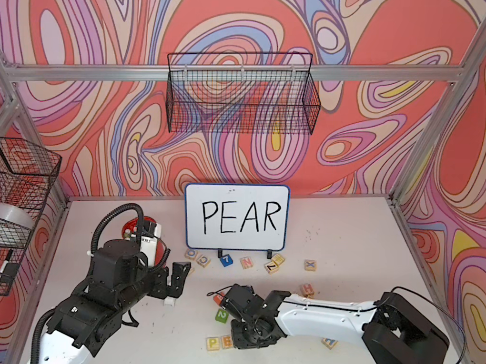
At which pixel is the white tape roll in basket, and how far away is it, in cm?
(1, 223), 70.8 cm
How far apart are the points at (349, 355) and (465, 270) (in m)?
0.394
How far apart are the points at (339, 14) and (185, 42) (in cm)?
37.8
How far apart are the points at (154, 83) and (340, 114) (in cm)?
55.0
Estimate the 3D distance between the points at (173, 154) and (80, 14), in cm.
44.7
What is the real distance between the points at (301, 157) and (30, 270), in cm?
92.8
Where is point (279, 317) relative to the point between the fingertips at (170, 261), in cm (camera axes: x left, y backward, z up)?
-21.1, 12.1, -8.8
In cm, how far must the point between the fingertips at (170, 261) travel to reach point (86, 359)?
29.4
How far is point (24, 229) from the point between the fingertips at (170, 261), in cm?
30.8
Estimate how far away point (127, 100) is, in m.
0.987
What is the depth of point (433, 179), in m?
1.064
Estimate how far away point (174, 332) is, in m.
0.919
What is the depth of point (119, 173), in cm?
118.7
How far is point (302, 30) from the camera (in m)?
0.861
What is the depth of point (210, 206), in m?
1.008
